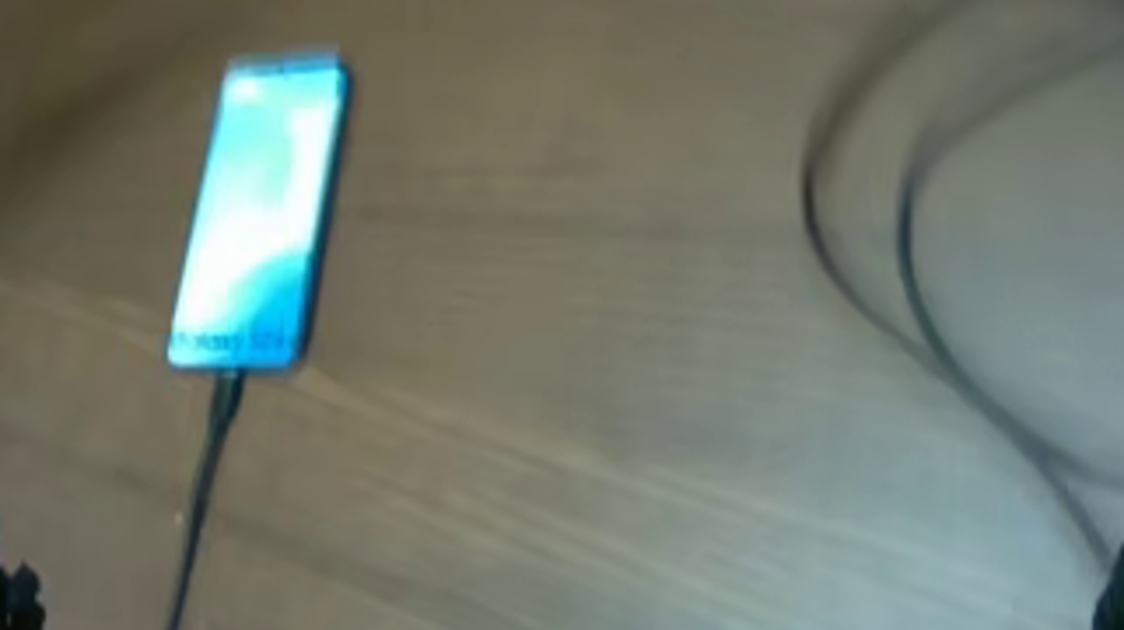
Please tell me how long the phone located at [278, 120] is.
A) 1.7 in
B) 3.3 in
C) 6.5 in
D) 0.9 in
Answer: C
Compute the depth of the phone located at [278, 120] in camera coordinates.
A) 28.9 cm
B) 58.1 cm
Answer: B
